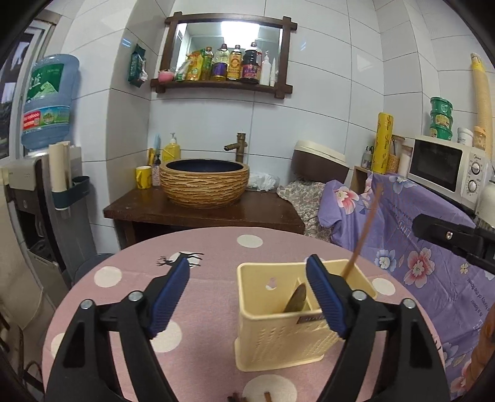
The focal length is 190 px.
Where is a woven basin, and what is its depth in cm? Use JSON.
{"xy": [204, 182], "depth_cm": 62.3}
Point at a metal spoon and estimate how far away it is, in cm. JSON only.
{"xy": [295, 300], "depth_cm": 19.0}
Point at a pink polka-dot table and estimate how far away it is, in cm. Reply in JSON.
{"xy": [201, 244], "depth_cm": 48.2}
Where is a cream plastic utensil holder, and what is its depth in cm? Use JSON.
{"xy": [278, 337], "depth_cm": 15.0}
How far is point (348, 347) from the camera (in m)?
0.04
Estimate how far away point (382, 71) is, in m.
0.81
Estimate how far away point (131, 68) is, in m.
0.54
